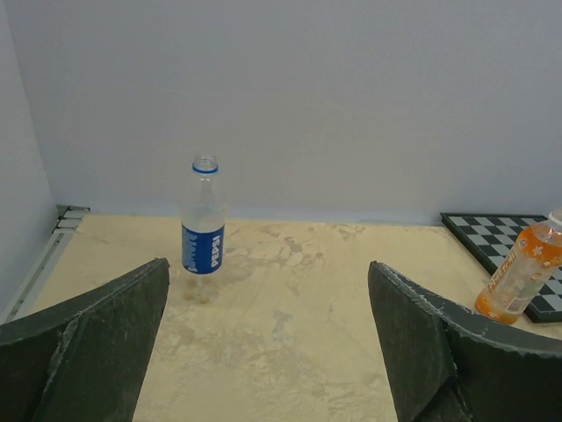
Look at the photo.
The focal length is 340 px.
In terms of distance from the camera, does the point at (363, 392) exceed the point at (222, 76)?
[A] Yes [B] No
B
For the log: distance between the point at (5, 230) and the point at (222, 76)?
[A] 0.909 metres [B] 0.191 metres [C] 1.985 metres [D] 0.416 metres
D
Is the point at (418, 61) in excess of 0.9 metres from the lens?
[A] No [B] Yes
A
So how far away from us is the point at (5, 230) in this picture?
[A] 0.515 metres [B] 0.129 metres [C] 0.258 metres [D] 1.027 metres
A
How far is the point at (119, 54) to the point at (24, 212)?
[A] 0.305 metres [B] 0.511 metres [C] 0.182 metres
A
the depth at the point at (119, 54)?
[A] 0.541 metres [B] 0.324 metres [C] 0.905 metres
A
